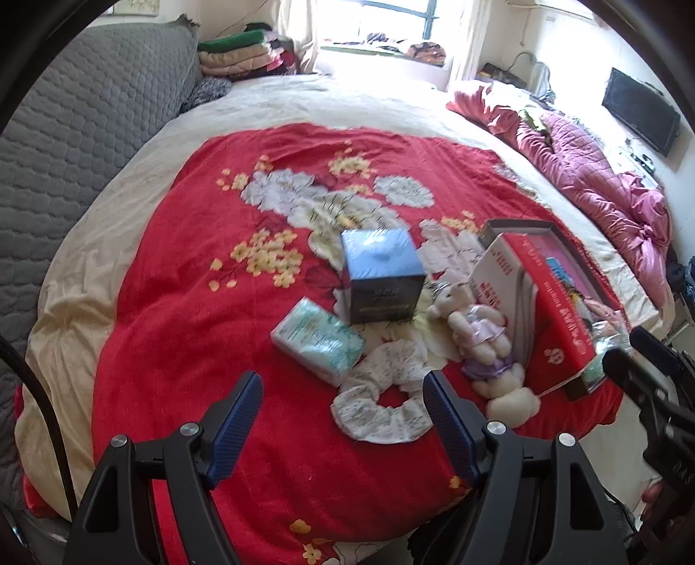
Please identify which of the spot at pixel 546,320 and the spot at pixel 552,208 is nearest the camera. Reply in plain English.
The closer one is the spot at pixel 546,320.
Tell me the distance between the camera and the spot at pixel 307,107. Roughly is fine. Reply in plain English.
Roughly 72 cm from the viewpoint.
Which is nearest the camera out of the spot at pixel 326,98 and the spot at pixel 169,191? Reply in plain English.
the spot at pixel 169,191
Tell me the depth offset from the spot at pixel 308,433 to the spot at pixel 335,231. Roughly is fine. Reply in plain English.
15 cm behind.
